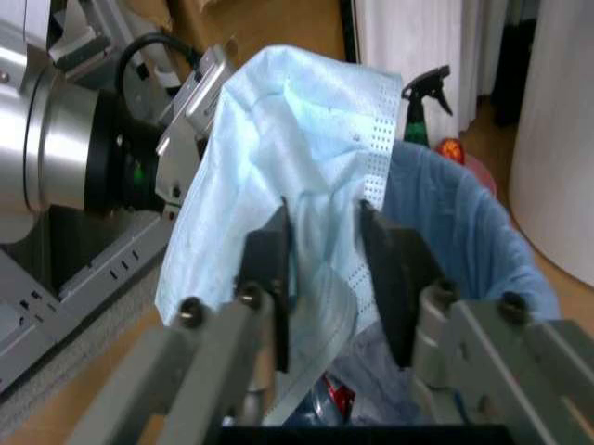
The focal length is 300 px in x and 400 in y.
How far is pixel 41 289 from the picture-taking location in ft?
2.112

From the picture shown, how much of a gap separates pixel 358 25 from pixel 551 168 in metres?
0.426

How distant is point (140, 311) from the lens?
0.718 m

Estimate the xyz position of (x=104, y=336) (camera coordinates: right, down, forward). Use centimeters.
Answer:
(-44.6, 19.6, 70.2)

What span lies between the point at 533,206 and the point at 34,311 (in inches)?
39.61

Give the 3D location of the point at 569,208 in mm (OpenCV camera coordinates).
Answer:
(418, -20, 449)

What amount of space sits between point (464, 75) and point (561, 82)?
0.878ft

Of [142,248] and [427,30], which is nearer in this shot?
[427,30]

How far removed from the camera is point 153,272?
78.0 centimetres

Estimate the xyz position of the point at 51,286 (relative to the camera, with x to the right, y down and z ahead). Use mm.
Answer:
(-564, 105, 693)

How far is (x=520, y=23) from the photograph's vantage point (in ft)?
2.671

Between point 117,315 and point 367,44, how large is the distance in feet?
2.413

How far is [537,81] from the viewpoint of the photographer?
1.505 feet

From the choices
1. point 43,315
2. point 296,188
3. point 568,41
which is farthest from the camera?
point 43,315

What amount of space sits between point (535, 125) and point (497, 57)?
0.369 metres

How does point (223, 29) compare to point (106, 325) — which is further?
point (106, 325)

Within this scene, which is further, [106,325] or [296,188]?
[106,325]

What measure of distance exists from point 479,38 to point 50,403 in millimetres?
1109

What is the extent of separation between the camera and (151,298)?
73.4 centimetres

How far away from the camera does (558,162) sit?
444 mm

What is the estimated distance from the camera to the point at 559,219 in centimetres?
47.0

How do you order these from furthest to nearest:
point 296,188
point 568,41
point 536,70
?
point 536,70 > point 568,41 > point 296,188

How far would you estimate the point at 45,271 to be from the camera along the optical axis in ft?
2.224
